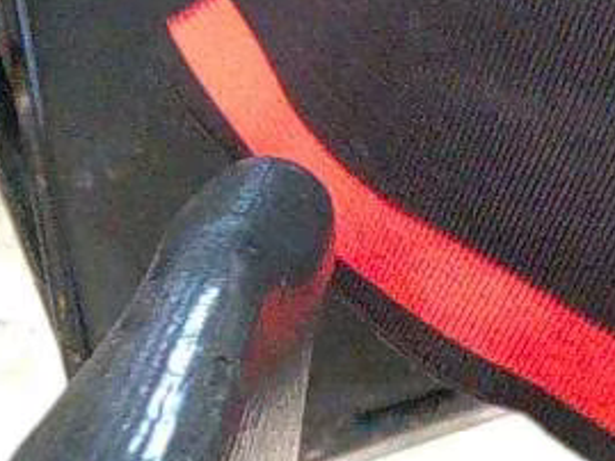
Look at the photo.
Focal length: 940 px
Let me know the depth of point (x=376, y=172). 12.4 cm
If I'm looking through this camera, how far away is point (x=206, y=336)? 6.9 cm
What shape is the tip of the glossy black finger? rounded, like a dome
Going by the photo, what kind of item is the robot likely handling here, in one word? fabric
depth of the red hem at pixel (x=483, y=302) 11.7 cm
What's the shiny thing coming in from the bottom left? a black gripper finger
